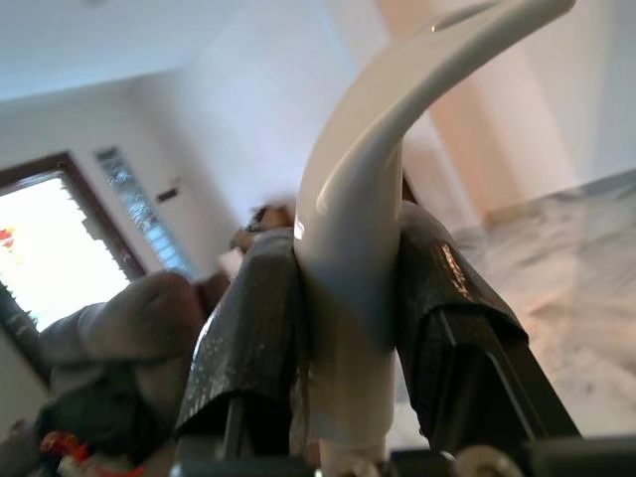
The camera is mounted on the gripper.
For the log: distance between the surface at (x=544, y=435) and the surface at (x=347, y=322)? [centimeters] 3.7 cm
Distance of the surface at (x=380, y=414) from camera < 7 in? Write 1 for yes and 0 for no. 1
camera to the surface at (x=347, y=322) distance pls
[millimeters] 76 mm
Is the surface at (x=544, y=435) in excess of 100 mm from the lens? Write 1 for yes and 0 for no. 0
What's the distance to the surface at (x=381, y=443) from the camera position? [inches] 3.9 in
